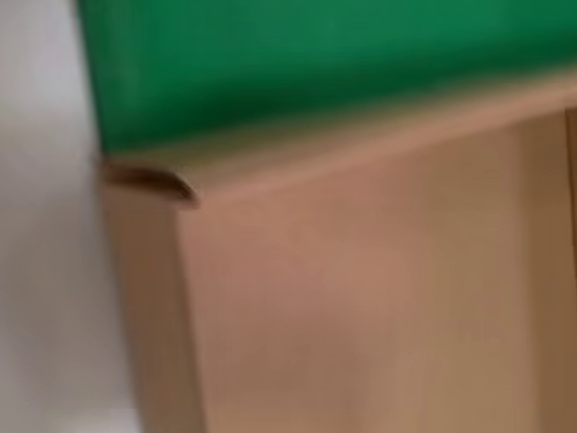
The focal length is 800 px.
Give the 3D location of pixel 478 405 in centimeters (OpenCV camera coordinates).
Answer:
(6.5, 6.6, 27.7)

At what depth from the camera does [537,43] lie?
270mm

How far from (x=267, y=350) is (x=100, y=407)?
0.166ft

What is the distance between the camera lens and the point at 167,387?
0.647 ft

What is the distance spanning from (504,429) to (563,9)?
14.6cm

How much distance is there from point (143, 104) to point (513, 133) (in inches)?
5.03

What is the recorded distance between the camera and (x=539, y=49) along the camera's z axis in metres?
0.271

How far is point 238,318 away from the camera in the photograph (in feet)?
0.744

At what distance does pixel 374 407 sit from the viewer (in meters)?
0.255

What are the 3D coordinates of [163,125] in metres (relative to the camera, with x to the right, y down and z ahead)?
(-0.033, -0.024, 0.212)

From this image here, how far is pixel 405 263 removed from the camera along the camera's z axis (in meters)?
0.254

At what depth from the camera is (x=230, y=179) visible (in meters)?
0.159

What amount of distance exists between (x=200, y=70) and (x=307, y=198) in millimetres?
49

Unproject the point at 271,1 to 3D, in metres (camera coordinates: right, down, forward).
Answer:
(-0.005, -0.059, 0.223)

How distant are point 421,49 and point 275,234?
74mm

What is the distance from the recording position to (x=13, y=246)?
0.197 meters

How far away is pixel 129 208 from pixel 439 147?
111 mm

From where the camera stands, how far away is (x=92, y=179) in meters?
0.205
